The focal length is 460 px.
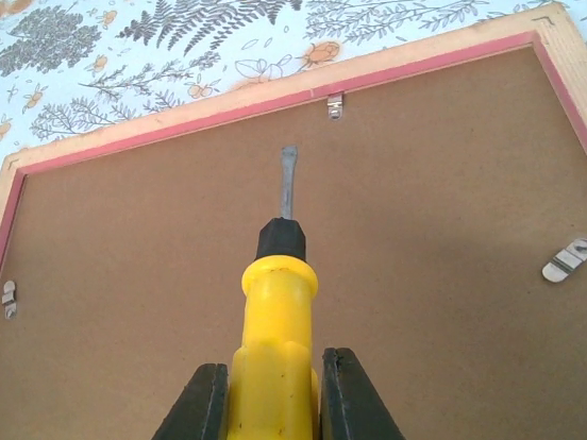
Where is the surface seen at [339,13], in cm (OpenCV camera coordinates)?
(2.9, -13.4, 30.3)

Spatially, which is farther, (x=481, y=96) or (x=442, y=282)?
(x=481, y=96)

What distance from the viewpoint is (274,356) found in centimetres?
9.1

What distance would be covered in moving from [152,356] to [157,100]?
18.2 centimetres

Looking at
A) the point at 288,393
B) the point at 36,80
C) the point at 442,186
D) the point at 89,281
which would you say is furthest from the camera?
the point at 36,80

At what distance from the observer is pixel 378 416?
67mm

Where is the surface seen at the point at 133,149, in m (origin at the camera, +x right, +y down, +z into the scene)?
(-0.101, -0.044, 0.278)

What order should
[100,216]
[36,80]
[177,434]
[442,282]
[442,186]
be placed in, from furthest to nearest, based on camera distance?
1. [36,80]
2. [100,216]
3. [442,186]
4. [442,282]
5. [177,434]

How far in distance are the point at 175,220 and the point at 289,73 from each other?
0.119m

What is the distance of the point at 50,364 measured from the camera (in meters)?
0.220

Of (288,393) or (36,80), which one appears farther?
(36,80)

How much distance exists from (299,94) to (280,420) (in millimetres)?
201

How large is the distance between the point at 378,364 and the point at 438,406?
26 mm

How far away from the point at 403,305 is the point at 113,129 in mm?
208

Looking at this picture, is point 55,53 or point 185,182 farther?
point 55,53

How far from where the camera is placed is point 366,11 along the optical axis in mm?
297

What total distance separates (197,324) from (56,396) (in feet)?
0.266

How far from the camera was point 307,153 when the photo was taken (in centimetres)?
24.1

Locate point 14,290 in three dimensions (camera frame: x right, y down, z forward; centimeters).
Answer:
(-16.3, 4.1, 24.9)

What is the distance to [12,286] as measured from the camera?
25.1 cm

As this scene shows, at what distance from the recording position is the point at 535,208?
0.654ft

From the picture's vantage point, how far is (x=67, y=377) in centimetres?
21.4

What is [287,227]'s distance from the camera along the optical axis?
125mm
